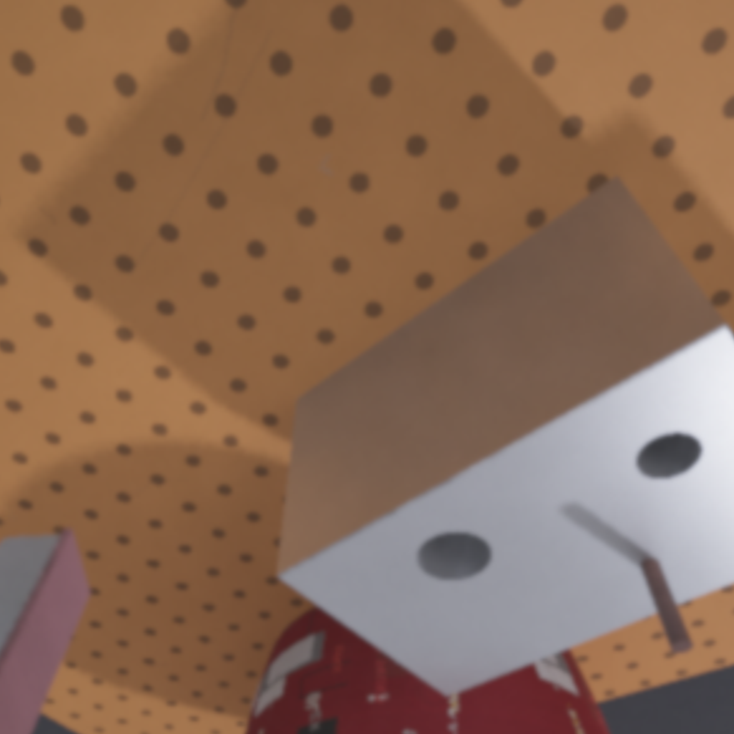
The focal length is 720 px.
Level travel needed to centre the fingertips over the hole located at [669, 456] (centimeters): 6.2
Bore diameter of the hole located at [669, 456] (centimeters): 1.3
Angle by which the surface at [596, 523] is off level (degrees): 0
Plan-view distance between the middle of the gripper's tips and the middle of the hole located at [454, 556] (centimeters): 6.6
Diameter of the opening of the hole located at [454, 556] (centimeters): 1.7
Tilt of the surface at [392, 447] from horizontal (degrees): 90
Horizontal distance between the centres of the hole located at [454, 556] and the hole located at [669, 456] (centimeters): 5.0
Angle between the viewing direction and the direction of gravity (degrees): 35
